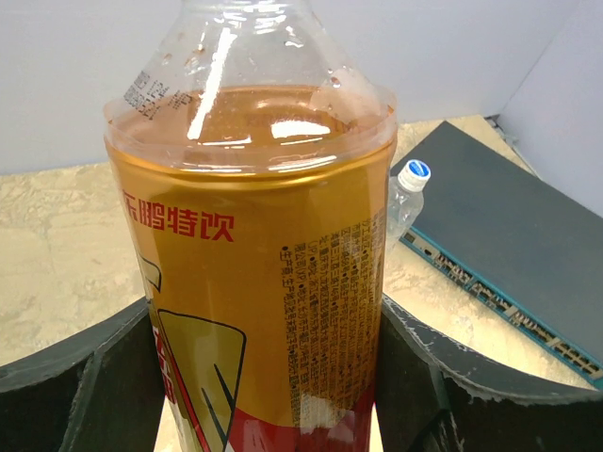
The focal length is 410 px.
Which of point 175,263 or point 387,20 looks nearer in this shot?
point 175,263

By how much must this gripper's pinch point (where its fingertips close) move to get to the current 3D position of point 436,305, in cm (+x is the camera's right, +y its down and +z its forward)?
(21.0, 9.3, 45.7)

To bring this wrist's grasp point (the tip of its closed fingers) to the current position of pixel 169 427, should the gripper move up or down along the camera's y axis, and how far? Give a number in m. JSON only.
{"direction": "down", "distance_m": 0.201}

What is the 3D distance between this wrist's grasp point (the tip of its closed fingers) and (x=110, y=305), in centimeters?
44.5

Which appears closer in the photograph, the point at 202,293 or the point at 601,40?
the point at 202,293

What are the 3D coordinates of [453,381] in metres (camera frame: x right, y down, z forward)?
(0.026, 0.027, 0.070)

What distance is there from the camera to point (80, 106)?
57.3 centimetres

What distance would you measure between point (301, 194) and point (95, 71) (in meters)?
0.582

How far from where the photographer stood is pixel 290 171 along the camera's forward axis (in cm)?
7.0

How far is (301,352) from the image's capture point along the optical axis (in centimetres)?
8.6

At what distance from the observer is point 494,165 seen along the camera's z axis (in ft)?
2.479

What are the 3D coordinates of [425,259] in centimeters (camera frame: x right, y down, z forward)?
(19.6, 5.3, 64.8)

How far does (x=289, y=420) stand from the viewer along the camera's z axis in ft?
0.314

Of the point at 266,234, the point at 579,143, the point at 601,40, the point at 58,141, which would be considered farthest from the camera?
the point at 579,143

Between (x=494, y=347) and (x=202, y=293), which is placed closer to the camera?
(x=202, y=293)

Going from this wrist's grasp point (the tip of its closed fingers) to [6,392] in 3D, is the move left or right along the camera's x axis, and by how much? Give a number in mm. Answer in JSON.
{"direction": "left", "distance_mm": 32}

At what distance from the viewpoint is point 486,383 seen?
0.068 metres

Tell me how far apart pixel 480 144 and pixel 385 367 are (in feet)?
2.525

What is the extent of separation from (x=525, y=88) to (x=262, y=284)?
0.996m

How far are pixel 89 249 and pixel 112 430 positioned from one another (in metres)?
0.533

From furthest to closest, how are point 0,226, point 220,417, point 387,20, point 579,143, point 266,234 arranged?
point 579,143
point 387,20
point 0,226
point 220,417
point 266,234

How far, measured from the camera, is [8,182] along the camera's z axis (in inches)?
23.61

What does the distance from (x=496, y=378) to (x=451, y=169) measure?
705mm

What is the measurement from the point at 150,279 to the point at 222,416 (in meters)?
0.038

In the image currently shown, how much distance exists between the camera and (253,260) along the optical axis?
7.5cm

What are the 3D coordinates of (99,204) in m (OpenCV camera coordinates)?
(-0.305, -0.032, 0.604)

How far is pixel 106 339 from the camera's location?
9.2 centimetres
